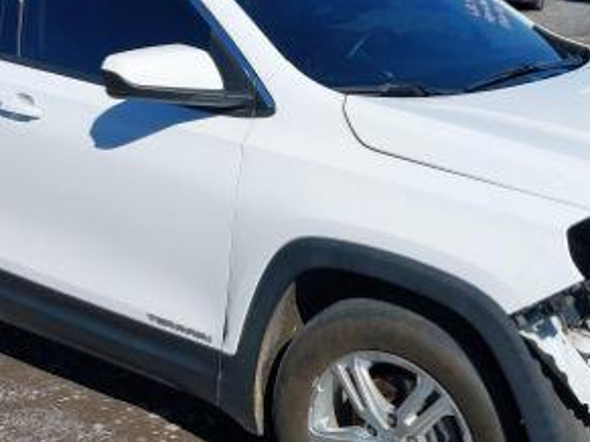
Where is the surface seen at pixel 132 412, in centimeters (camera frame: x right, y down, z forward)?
(-64, 75, 432)

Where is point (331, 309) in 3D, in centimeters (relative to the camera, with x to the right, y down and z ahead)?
(11, 26, 320)

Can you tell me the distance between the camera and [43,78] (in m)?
3.82

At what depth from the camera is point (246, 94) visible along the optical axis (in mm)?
3317

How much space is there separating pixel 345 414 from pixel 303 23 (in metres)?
1.25

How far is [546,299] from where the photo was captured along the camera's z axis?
2803 mm

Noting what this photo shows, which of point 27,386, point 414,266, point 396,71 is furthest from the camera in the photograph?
point 27,386

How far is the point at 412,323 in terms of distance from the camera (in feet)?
9.85

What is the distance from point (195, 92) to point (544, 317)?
1.20m

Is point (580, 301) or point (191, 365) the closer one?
point (580, 301)

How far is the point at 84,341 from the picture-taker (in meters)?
3.86

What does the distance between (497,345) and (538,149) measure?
20.8 inches

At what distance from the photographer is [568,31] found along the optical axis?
17173mm

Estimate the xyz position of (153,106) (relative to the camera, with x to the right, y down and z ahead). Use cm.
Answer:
(-45, -36, 349)

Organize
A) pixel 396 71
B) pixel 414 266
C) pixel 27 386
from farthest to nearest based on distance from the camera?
pixel 27 386 → pixel 396 71 → pixel 414 266

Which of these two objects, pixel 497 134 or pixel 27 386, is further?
pixel 27 386

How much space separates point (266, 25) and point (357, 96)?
424 millimetres

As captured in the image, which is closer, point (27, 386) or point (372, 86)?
point (372, 86)

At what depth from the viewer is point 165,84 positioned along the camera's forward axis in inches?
125

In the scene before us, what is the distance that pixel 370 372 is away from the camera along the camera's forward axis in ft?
10.4

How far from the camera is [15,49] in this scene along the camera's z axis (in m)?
3.96

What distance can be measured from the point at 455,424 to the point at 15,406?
2.04 m

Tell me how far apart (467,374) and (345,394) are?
45cm
